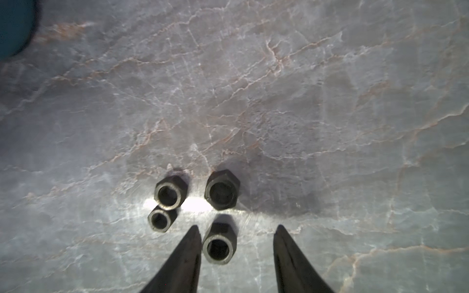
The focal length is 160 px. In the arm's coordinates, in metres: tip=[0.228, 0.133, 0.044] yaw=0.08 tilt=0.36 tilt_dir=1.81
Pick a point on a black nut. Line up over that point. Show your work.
Black nut: pixel (218, 244)
Going straight down, the gripper lands at: (238, 208)
Offset right in the picture ≈ -0.014 m
Offset up in the picture ≈ -0.025 m
Picture right, in the arm's axes = (cos(yaw), sin(yaw)) = (cos(0.08), sin(0.08)) = (0.997, 0.080)
Picture up, in the arm's axes = (-sin(yaw), cos(yaw)) = (-0.080, 0.997)
Move = offset right × picture right + offset up × picture up = -0.014 × (0.997, 0.080) + (-0.025) × (-0.080, 0.997) = (-0.012, -0.026) m
Target = tip + move = (0.228, 0.133) + (-0.012, -0.026) = (0.216, 0.107) m
Distance to move = √((-0.012)² + (-0.026)²) = 0.029 m
Already lined up (within 0.02 m)? 0.029 ≥ 0.02, so no
